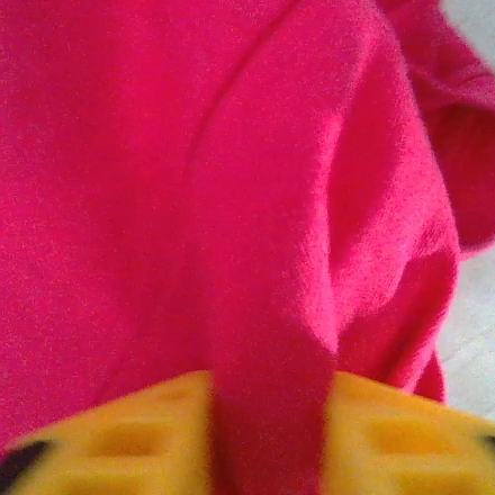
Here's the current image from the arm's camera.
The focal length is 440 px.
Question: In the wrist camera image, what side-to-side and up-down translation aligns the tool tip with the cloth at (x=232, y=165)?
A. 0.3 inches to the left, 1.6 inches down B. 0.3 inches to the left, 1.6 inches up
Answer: B

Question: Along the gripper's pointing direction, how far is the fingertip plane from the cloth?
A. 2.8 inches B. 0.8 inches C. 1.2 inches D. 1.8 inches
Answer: C

